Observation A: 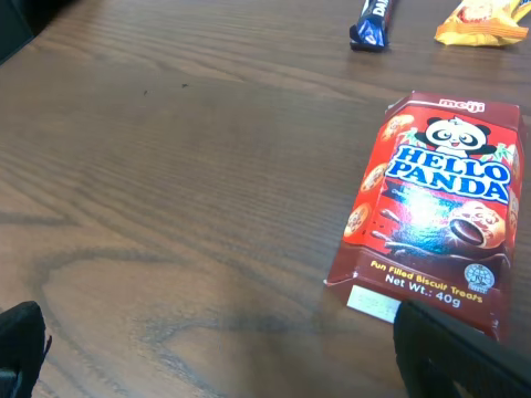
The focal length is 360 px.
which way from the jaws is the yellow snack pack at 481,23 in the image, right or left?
right
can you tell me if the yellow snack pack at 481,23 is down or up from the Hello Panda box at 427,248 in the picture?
up
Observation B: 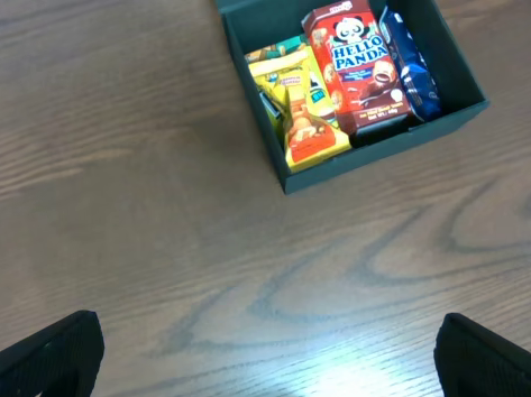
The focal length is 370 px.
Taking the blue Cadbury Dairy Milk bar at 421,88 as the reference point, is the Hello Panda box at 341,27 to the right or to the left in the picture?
left
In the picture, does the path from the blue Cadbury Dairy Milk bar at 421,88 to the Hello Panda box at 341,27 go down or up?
up
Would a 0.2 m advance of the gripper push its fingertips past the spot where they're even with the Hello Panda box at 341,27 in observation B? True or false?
false
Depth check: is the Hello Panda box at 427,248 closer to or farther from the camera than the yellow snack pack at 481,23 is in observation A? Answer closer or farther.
closer
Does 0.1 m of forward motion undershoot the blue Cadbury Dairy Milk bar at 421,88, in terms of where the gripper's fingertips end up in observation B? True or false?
true
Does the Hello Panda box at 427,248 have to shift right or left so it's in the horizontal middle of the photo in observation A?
left
